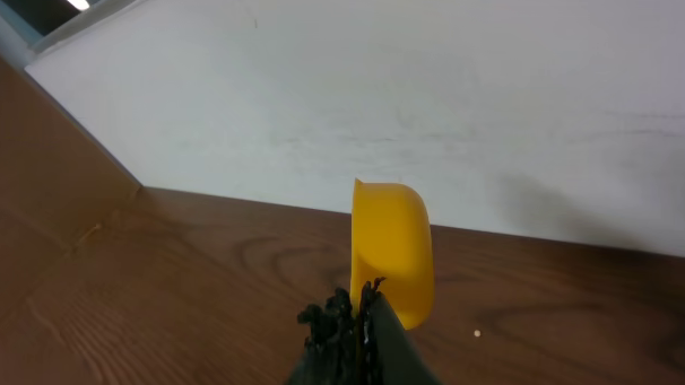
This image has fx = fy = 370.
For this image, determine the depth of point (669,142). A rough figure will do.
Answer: Roughly 27 cm from the viewpoint.
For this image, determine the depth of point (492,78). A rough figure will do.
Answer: Roughly 30 cm from the viewpoint.
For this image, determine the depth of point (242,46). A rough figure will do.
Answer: Roughly 40 cm from the viewpoint.
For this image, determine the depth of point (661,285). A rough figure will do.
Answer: Roughly 32 cm from the viewpoint.
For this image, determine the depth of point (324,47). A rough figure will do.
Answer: Roughly 35 cm from the viewpoint.
